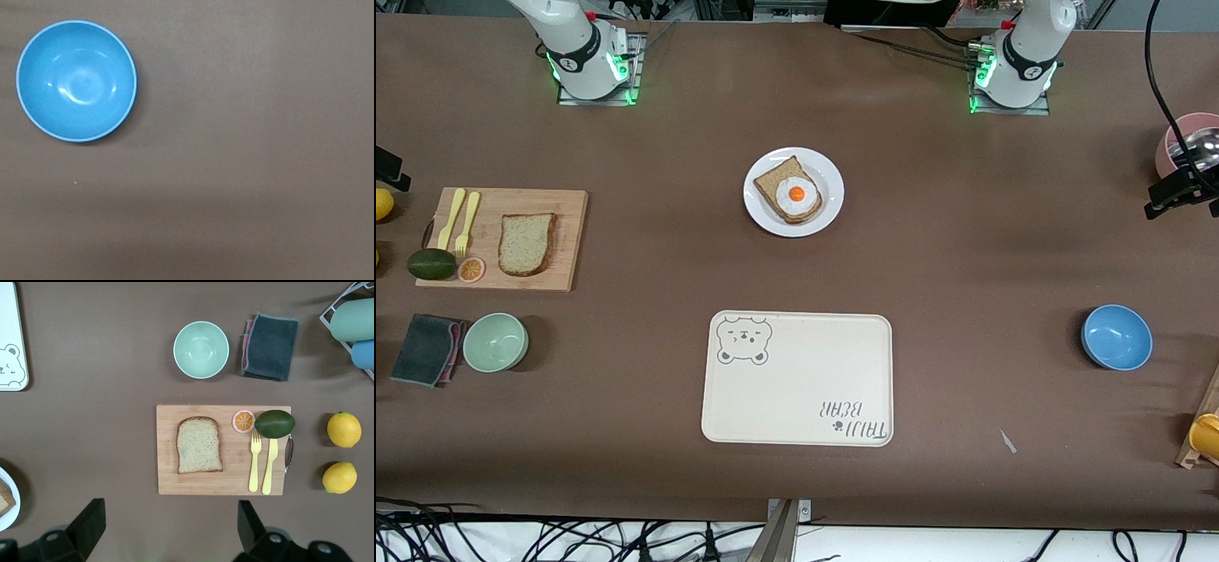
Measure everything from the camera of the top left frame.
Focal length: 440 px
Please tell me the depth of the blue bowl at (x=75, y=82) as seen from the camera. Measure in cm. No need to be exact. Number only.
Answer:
53
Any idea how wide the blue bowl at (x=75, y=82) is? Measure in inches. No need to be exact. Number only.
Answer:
5
